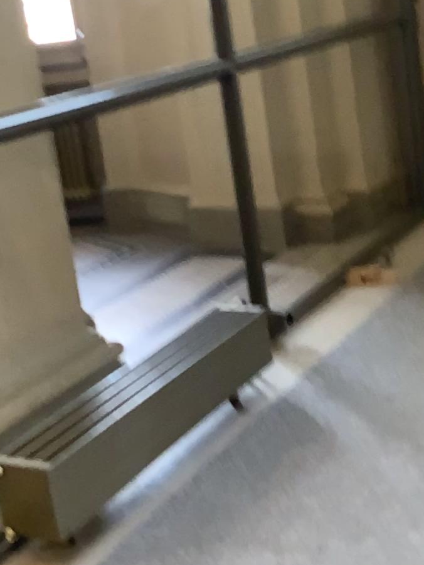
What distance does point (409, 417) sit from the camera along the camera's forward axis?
3217mm

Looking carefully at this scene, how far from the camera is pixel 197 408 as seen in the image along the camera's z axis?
3207mm

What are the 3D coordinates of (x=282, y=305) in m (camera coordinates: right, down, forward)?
(0.31, 0.10, 4.39)

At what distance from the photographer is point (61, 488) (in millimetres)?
2744

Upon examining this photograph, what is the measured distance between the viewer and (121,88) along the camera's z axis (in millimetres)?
3252

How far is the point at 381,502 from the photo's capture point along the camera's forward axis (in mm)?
2764

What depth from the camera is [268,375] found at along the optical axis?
373cm

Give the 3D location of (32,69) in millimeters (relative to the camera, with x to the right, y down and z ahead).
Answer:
(-631, -746, 3458)

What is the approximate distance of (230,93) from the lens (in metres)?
3.80

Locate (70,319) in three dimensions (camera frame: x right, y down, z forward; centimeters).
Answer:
(-51, 13, 367)

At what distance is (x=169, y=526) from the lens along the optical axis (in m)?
2.81

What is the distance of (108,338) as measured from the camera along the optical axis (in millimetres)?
4310
